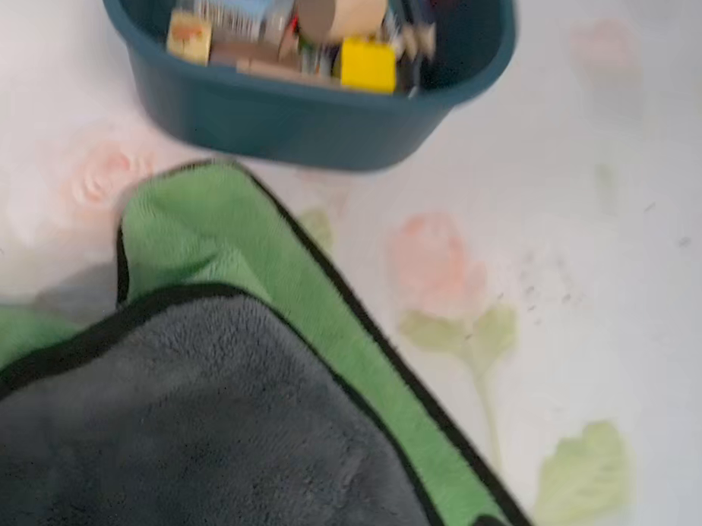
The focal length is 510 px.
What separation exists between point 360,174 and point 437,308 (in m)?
0.07

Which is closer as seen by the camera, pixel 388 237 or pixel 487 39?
pixel 487 39

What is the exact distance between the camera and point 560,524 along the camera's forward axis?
222mm

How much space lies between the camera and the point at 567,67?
0.31 metres

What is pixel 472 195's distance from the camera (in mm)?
262

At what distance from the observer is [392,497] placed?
0.20 m

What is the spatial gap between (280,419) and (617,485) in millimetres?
134

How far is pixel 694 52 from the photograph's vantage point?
0.34 metres

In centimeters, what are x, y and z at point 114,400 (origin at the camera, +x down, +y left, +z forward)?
(4.7, 8.5, 17.1)

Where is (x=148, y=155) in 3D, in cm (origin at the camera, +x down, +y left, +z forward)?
(-4.6, 9.3, 21.9)

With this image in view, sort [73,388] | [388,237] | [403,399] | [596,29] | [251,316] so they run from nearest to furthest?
[73,388], [251,316], [403,399], [388,237], [596,29]

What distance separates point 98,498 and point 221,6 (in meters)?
0.19

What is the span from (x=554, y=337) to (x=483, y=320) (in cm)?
3.1

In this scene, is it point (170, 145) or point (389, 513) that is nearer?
point (389, 513)

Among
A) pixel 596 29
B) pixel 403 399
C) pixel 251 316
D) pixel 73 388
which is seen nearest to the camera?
pixel 73 388

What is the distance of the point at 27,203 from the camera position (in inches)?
7.65

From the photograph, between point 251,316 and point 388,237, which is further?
point 388,237

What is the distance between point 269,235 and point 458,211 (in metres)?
0.09

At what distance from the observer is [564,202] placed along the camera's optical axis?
0.28 m

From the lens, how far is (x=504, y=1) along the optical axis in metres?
0.20

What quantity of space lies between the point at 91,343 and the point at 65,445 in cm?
3.4

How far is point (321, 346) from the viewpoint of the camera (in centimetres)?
21.2

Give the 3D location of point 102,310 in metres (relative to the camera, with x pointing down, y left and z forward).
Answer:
(0.019, 0.100, 0.189)
